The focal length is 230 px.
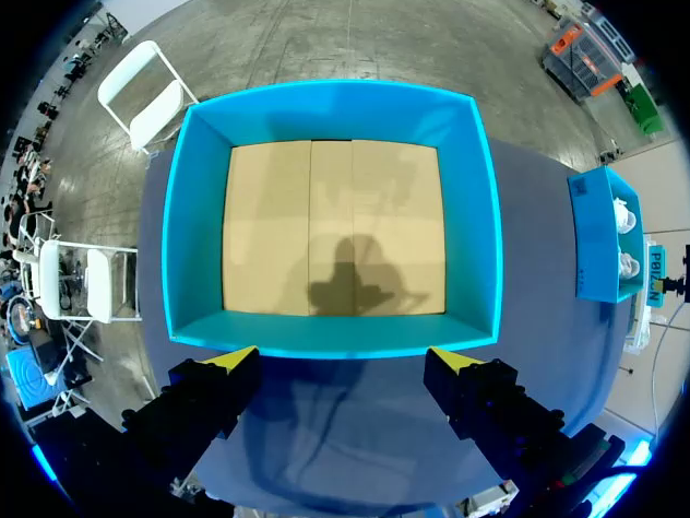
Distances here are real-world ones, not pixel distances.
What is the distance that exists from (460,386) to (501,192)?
411mm

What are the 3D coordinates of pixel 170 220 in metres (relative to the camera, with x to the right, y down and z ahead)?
(-0.201, -0.046, 0.209)

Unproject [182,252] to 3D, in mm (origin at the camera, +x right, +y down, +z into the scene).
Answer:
(-200, -8, 234)

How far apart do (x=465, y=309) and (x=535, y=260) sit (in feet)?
0.799

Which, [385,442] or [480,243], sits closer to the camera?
[480,243]

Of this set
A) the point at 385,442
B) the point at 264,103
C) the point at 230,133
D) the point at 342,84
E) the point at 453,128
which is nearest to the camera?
the point at 342,84

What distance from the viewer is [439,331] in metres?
0.245

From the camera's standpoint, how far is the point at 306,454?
0.336 metres

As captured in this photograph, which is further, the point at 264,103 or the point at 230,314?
the point at 230,314

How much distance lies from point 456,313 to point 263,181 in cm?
35.4

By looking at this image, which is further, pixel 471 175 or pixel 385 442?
pixel 385 442

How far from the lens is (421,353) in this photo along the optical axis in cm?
20.2

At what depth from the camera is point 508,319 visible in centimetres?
34.5

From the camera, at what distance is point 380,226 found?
13.34 inches

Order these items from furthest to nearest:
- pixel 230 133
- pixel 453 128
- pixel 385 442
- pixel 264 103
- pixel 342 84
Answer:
pixel 385 442 > pixel 230 133 > pixel 453 128 > pixel 264 103 > pixel 342 84

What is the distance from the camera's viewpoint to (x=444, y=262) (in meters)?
0.340

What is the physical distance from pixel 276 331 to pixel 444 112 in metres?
0.352

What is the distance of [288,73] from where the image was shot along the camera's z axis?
45.08 inches

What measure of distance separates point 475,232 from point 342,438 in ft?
1.358

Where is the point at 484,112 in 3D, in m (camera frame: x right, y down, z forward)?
(0.969, -1.030, 1.150)

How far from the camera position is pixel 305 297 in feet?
1.101

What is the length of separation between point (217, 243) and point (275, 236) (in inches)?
3.78

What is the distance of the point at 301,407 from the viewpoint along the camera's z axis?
33.8 cm
